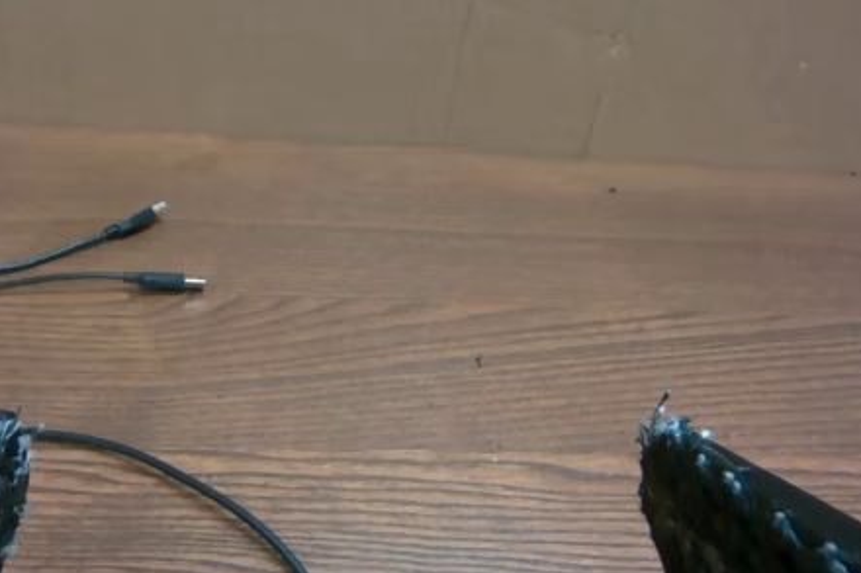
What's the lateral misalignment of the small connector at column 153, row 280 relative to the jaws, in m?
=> left 0.119m
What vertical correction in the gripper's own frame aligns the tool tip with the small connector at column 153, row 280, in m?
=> down 0.134m
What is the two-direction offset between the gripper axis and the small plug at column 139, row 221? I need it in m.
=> left 0.146m and down 0.124m
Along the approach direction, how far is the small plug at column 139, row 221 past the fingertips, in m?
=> approx. 0.337m
